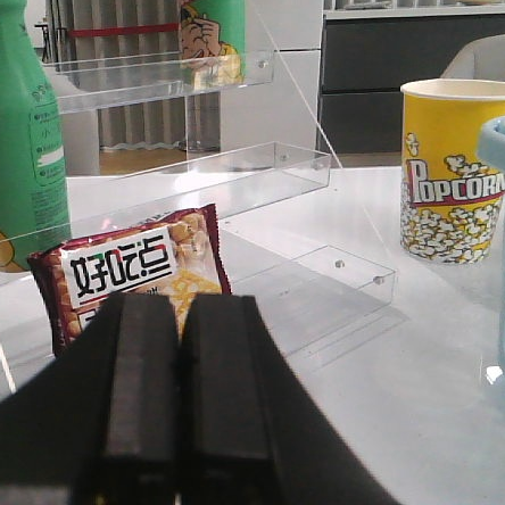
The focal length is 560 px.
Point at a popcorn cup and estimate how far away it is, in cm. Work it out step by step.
Position in the image: (450, 191)
Edges: (466, 262), (468, 80)
Apparent size = √((468 − 466)² + (262 − 80)²) = 182 px
True size ≈ 19.4 cm
Distance from the camera = focal length × true size ÷ apparent size = 560 × 19.4 ÷ 182 = 59.7 cm
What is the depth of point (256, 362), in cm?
8.9
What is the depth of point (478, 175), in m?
0.540
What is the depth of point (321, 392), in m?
0.406
